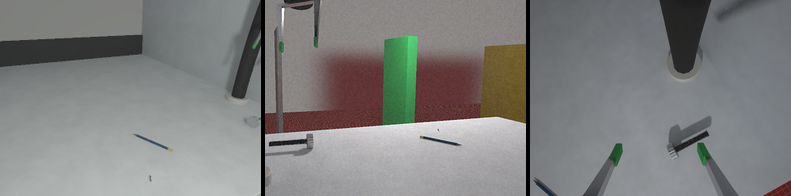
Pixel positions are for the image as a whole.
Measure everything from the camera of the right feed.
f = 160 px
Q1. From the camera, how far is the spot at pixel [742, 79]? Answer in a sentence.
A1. The spot at pixel [742, 79] lies at roughly 12.0 inches from the camera.

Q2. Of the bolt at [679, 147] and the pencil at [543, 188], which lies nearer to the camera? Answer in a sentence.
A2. Between the bolt at [679, 147] and the pencil at [543, 188], the one that comes first in depth is the bolt.

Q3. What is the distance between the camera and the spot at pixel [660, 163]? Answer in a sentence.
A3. From where the picture was taken, the spot at pixel [660, 163] is about 15.5 inches away.

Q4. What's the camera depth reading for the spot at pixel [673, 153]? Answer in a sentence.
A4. The spot at pixel [673, 153] sits 14.0 inches from the camera.

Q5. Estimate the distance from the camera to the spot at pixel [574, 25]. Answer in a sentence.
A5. The distance between the lens and the spot at pixel [574, 25] is 19.1 inches.

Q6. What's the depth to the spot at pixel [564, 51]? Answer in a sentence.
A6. Measured from the camera, the spot at pixel [564, 51] is 18.8 inches away.

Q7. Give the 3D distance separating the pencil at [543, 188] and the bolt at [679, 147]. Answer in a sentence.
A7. The estimated distance from the bolt at [679, 147] to the pencil at [543, 188] is 15.5 inches.

